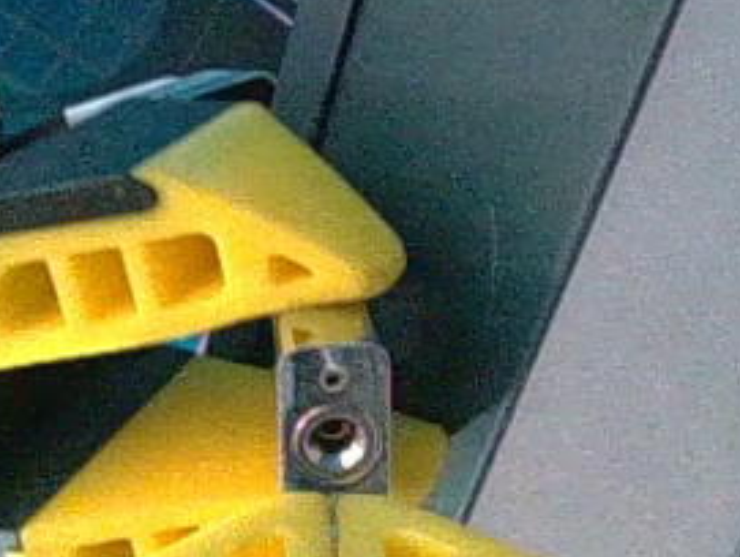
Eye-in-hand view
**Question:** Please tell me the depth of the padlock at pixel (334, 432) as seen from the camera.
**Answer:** ~5.1 in

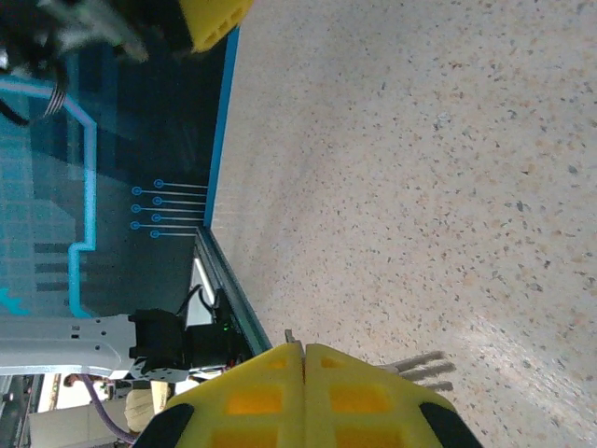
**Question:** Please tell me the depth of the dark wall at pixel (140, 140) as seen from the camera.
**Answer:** ~26.3 in

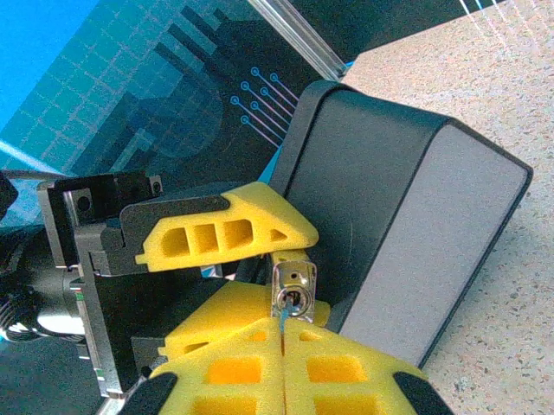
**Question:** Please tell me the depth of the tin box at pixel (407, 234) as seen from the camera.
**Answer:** ~5.1 in

